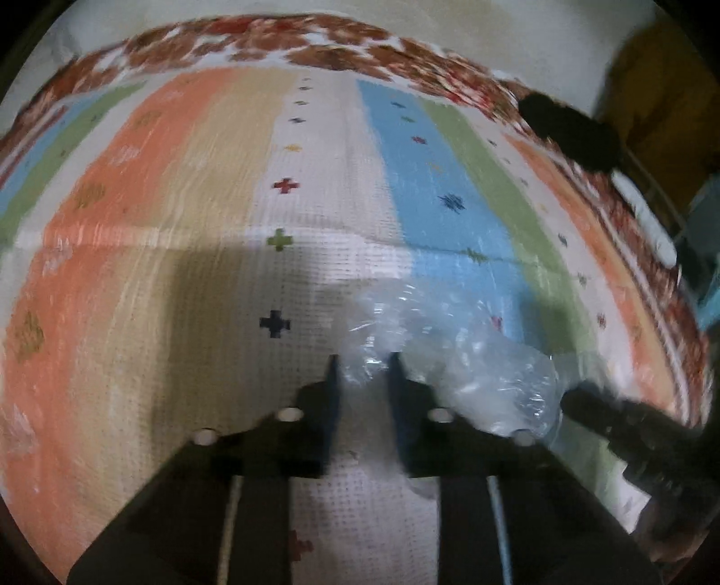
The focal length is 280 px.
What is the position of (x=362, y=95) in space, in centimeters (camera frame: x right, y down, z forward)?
(-0.3, -30.1, 33.3)

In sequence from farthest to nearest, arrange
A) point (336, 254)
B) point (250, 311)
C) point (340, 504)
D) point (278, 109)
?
point (278, 109) > point (336, 254) > point (250, 311) > point (340, 504)

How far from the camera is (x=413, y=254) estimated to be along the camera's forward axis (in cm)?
19.0

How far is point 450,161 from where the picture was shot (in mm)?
287

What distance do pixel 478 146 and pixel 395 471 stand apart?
0.43 meters

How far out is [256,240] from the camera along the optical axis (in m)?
0.16

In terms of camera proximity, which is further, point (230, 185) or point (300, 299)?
point (230, 185)

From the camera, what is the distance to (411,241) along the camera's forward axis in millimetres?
196

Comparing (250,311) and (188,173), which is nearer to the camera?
(250,311)

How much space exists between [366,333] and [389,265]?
0.05m

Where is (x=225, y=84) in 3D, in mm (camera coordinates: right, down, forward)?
(-201, -309, 273)

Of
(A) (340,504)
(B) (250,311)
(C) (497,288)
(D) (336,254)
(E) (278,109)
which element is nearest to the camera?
(A) (340,504)

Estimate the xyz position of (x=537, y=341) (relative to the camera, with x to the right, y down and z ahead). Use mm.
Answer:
(138, 35, 187)

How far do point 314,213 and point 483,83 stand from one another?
2.593ft

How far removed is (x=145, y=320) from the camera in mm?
119

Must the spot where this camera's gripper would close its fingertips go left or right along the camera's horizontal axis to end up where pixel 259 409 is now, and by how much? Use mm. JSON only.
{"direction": "left", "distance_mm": 50}

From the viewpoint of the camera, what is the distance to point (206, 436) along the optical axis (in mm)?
64

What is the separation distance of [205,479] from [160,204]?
0.19 metres

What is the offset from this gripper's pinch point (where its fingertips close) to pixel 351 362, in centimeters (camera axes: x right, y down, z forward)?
(-0.6, -0.2, 0.8)

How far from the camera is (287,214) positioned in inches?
7.09

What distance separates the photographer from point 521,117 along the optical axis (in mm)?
584

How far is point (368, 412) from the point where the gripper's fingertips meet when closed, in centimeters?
2.2

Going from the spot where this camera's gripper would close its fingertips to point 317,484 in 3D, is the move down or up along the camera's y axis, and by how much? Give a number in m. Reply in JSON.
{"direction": "down", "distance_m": 0.053}

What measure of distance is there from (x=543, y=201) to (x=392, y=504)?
421 mm

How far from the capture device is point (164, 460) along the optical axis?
8.9 centimetres

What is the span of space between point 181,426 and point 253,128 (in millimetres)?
267

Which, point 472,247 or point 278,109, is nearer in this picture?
point 472,247
